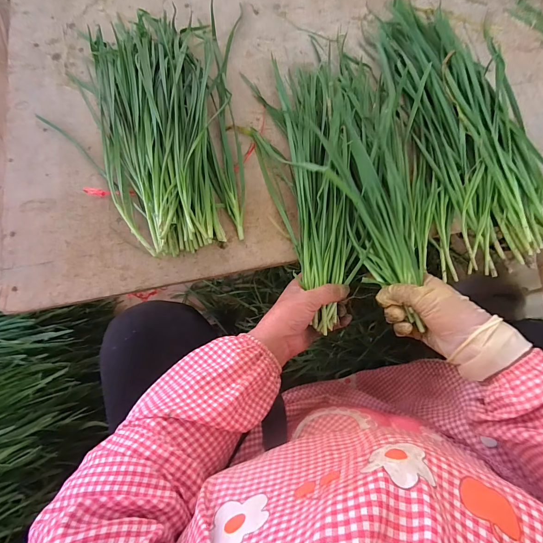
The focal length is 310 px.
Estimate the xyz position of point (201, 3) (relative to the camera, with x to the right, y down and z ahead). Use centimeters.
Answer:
(-11.8, -45.3, 51.0)

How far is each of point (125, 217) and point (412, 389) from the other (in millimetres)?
466

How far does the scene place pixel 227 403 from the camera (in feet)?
0.92

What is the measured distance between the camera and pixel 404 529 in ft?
0.54

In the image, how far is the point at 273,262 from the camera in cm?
40.5

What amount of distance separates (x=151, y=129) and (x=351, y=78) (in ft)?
1.01

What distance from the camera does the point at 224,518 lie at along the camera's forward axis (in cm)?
20.8

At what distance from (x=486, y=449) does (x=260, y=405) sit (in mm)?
237

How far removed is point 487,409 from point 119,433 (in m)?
0.34

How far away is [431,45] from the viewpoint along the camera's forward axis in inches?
18.04

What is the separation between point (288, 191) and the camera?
0.42 metres

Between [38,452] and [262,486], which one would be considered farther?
[38,452]

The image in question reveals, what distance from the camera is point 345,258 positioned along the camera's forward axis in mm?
367

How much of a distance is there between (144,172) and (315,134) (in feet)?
0.75

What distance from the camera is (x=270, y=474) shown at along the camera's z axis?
24.1 centimetres

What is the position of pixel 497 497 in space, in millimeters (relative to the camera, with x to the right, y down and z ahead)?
(138, 138, 192)

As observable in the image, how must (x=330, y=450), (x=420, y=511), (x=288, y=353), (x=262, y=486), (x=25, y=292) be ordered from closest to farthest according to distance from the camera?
(x=420, y=511), (x=262, y=486), (x=330, y=450), (x=288, y=353), (x=25, y=292)

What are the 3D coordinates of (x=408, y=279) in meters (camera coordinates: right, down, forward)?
(0.150, 0.008, 0.340)

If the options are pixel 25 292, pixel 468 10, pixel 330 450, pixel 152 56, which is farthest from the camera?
pixel 468 10

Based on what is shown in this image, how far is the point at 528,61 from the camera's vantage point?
47.3 centimetres

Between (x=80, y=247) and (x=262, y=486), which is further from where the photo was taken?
(x=80, y=247)

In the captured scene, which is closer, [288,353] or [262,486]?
[262,486]

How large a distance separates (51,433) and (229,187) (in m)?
0.48
